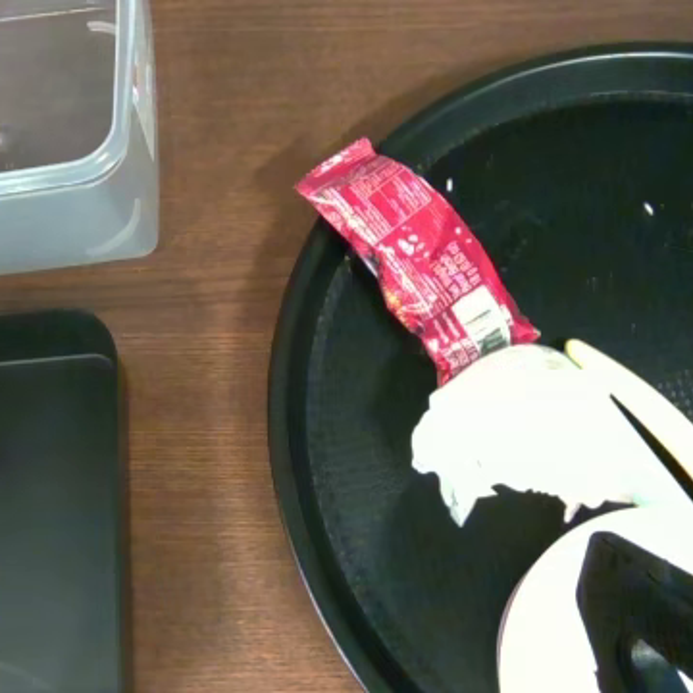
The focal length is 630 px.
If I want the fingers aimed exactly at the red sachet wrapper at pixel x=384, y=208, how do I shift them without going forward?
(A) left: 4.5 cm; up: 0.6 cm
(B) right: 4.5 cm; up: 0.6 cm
B

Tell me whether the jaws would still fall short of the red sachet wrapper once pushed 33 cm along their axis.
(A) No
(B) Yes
A

